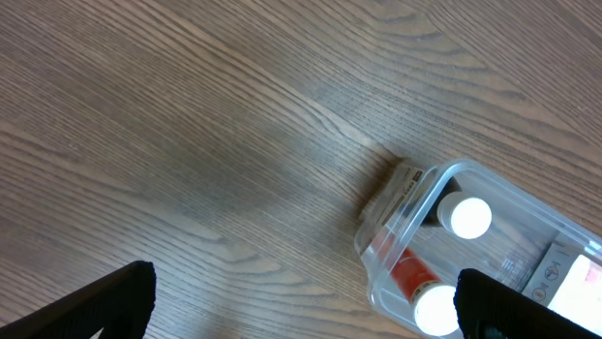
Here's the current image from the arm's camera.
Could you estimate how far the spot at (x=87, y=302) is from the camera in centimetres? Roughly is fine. 7 centimetres.
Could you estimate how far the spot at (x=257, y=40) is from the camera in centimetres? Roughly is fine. 29 centimetres.
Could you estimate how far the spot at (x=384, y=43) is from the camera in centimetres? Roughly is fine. 30 centimetres.
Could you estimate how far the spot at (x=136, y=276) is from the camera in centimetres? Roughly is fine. 9 centimetres.
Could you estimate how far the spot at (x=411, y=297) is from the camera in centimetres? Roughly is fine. 20 centimetres.
